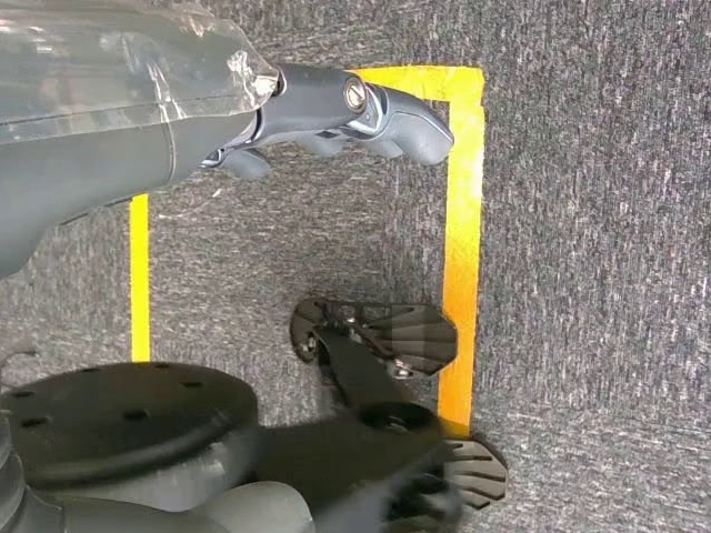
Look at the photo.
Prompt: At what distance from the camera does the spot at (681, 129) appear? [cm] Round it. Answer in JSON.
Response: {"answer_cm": 50}

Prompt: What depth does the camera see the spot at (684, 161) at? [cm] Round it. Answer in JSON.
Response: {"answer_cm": 50}

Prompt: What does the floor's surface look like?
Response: Speckled and streaky grey.

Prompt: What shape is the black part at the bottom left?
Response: It is round, like a thick disc.

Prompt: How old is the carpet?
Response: Can't tell from the photo.

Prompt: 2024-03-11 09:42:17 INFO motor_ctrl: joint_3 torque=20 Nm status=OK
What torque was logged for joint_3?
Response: 20 Nm

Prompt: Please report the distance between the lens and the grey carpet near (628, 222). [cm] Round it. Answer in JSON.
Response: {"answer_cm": 52}

